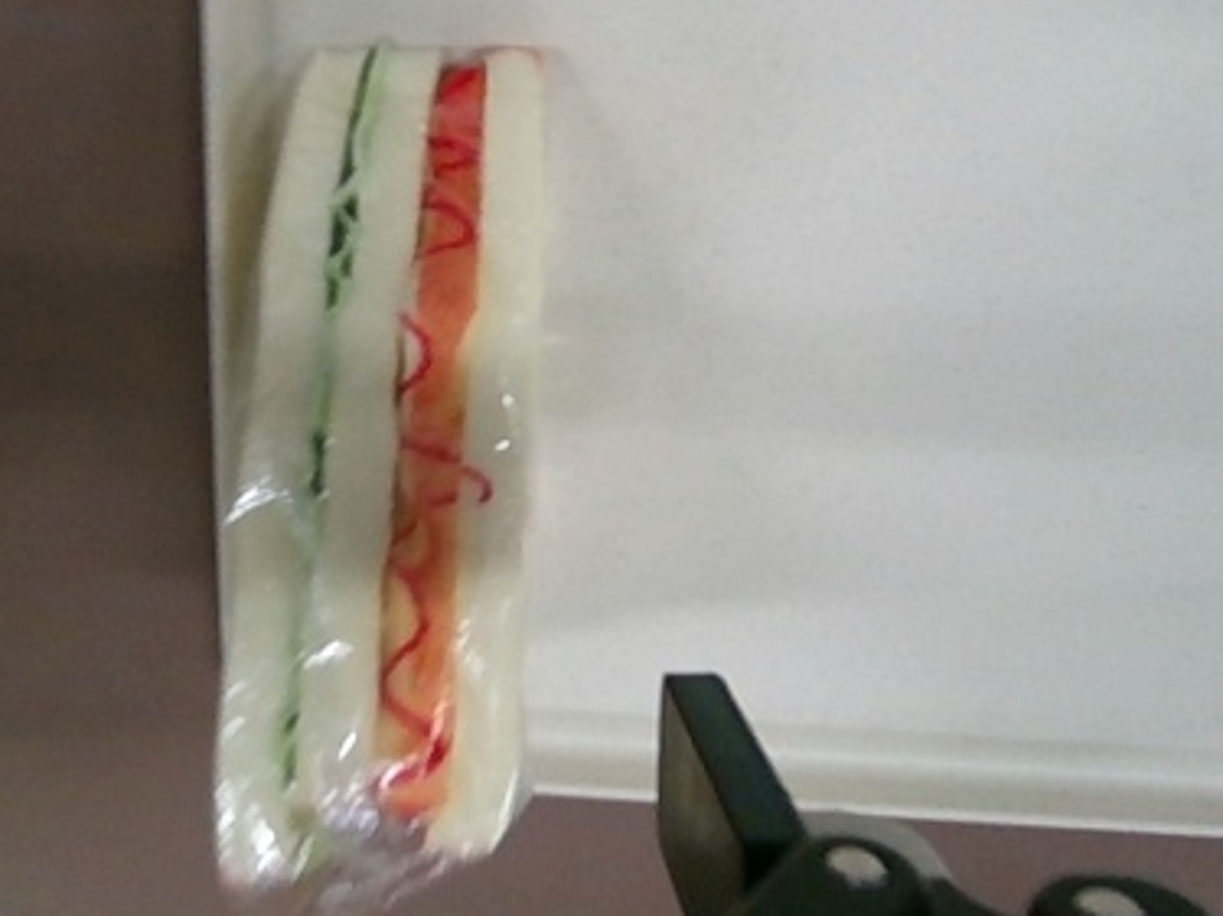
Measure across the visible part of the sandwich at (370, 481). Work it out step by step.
Actual size ≈ 5.1 cm
Edge pixels: (227, 475), (530, 489)
Apparent size = √((530 − 227)² + (489 − 475)²) = 303 px
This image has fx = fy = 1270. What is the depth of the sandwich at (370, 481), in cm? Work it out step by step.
Distance = focal length × actual size ÷ apparent size = 1270 × 5.1 ÷ 303 = 21.4 cm
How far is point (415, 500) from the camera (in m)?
0.206
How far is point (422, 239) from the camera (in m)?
0.219
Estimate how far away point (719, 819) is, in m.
0.122
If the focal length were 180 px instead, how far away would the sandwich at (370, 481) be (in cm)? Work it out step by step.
Distance = focal length × actual size ÷ apparent size = 180 × 5.1 ÷ 303 = 3.0 cm
